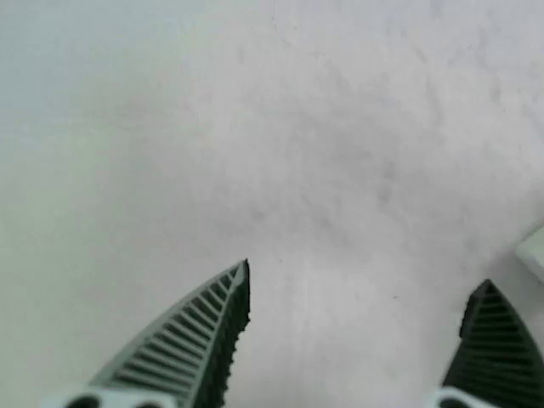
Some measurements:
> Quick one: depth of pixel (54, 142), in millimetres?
246 mm
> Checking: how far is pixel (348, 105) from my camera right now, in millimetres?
199 mm
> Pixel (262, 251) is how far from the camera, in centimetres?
20.6 cm
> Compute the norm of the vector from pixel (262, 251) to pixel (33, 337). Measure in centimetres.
16.0 cm
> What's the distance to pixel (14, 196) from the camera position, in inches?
9.9 in
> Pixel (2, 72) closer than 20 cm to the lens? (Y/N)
N
